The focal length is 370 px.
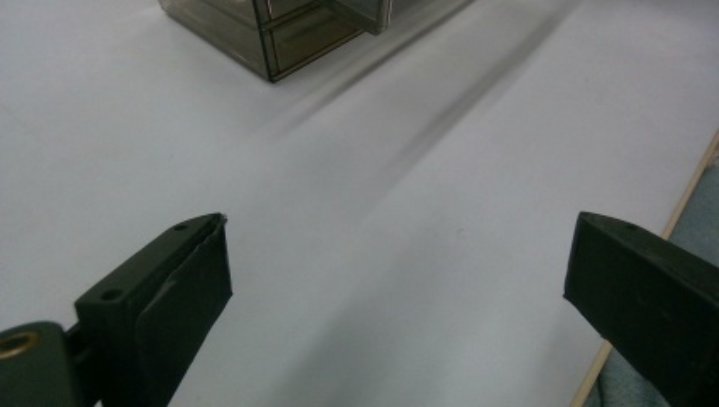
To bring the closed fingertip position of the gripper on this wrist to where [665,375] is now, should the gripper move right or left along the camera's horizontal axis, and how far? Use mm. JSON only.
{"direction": "right", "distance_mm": 47}

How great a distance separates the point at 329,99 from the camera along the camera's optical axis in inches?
9.04

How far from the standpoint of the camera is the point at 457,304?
156mm

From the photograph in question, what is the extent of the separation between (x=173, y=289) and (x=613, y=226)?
0.093 meters

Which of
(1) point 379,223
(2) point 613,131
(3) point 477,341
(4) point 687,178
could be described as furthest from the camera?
(2) point 613,131

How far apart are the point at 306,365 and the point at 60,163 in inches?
6.78

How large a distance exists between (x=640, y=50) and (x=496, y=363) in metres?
0.268

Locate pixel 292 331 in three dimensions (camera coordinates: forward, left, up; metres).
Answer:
(0.148, 0.026, -0.052)

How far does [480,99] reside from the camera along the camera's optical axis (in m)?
0.233

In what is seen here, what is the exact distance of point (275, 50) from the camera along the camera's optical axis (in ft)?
0.728

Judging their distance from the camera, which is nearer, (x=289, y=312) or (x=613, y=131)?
(x=289, y=312)

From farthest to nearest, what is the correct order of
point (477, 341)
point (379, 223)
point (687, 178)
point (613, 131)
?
point (613, 131) > point (687, 178) > point (379, 223) > point (477, 341)

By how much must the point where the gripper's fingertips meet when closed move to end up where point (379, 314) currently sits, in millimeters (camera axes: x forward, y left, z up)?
(40, 2, -40)

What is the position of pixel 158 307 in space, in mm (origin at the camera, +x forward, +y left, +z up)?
(62, 34, -18)

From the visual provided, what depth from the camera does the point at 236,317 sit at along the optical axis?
0.150 metres

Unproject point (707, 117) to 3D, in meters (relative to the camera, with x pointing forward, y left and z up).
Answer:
(0.228, -0.219, 0.053)

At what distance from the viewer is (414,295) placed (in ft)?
0.517

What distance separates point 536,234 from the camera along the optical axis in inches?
6.94

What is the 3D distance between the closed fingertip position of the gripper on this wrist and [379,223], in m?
0.066

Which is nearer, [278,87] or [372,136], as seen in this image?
[372,136]

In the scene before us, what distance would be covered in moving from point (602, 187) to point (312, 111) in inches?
6.58

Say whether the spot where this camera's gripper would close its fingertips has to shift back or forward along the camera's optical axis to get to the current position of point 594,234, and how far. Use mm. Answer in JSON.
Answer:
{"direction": "back", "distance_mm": 29}

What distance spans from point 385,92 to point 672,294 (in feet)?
0.638

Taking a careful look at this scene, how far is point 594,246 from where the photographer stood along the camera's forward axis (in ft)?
0.275

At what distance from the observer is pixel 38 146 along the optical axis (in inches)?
7.95

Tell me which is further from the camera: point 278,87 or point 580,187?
point 278,87

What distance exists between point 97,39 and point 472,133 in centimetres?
27.0
